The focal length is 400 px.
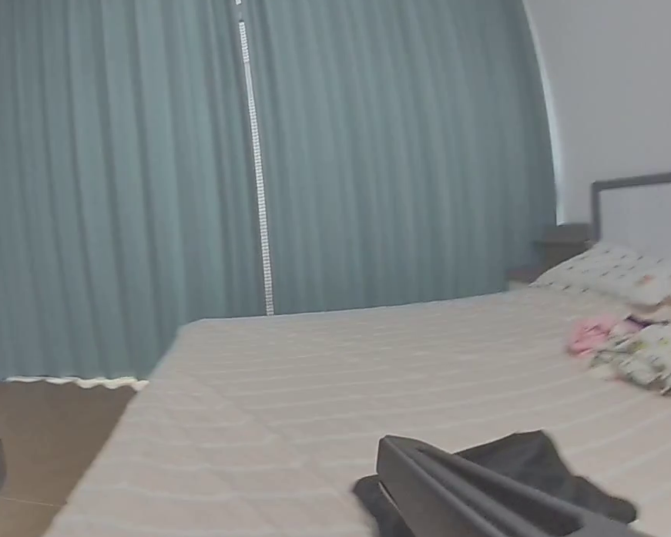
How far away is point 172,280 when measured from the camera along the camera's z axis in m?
1.888

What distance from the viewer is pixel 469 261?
221.6 centimetres

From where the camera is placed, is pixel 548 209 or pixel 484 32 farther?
pixel 548 209

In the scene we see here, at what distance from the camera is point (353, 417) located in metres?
0.760

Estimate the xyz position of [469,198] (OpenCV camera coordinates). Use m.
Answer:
(0.716, -0.355, 2.169)

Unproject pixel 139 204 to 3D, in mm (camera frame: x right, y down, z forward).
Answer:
(-960, -323, 1810)

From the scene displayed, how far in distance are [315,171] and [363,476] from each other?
5.274ft

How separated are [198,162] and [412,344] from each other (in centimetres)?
131.9

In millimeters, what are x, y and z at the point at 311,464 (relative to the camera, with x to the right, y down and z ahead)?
(-23, 303, 602)

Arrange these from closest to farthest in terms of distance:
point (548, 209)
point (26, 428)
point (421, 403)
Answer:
point (421, 403)
point (26, 428)
point (548, 209)

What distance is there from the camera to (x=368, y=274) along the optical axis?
2.090 meters

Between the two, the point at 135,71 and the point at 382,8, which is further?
the point at 382,8

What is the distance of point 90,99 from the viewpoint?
5.539 feet

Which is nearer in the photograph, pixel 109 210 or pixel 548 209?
pixel 109 210

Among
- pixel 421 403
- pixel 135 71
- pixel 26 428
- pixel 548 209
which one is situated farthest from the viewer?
pixel 548 209

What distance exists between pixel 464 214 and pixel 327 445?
1.755 m

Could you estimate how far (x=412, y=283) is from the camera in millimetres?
2151

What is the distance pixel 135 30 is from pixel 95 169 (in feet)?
2.585

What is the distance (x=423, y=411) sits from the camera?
0.789 meters

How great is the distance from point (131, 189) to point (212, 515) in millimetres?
1746

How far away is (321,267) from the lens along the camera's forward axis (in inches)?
80.06

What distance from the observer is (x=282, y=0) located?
1854 mm

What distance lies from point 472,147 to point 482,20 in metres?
0.747
